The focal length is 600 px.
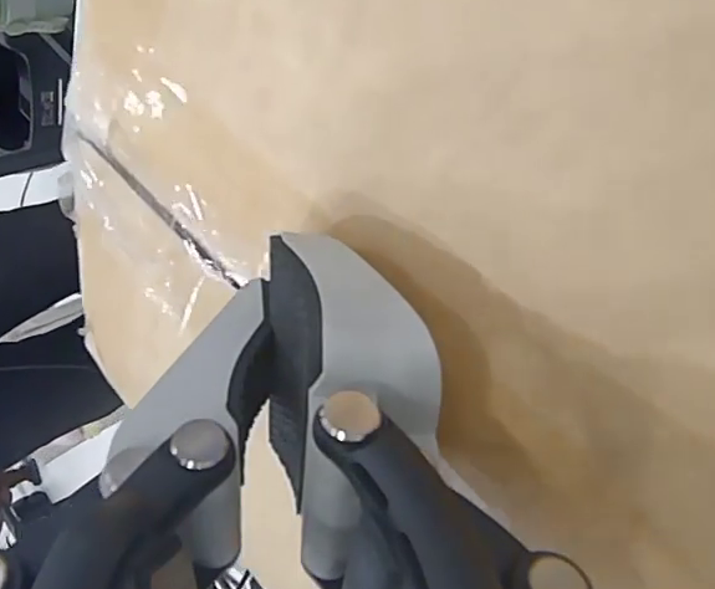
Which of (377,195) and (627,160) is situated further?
(377,195)

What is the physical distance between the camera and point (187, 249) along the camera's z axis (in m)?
0.155

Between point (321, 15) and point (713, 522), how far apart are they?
96 millimetres

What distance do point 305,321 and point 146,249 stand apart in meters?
0.090

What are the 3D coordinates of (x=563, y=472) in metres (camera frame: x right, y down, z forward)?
(0.033, 0.030, 0.102)

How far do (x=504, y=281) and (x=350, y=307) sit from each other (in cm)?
2.4

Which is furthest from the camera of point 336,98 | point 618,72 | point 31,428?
point 31,428

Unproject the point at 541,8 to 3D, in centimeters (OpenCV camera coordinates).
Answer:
(2.4, -3.7, 7.7)

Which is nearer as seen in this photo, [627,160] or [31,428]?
[627,160]

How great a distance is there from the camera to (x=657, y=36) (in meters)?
0.070

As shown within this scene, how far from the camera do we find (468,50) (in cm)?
8.5

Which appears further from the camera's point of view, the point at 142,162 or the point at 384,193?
the point at 142,162

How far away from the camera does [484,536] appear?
0.077 metres

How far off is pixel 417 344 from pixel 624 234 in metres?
0.034

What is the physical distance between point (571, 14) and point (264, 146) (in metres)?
0.065

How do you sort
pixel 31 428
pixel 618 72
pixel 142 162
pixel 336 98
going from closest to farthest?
pixel 618 72 < pixel 336 98 < pixel 142 162 < pixel 31 428

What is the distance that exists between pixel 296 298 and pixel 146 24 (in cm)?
7.9

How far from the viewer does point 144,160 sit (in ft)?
0.503

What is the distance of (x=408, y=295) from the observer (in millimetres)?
111

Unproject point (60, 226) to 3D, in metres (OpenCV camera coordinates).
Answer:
(-0.374, -0.074, 0.712)

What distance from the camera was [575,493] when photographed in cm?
10.2

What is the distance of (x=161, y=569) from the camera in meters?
0.073

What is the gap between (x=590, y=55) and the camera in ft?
0.250
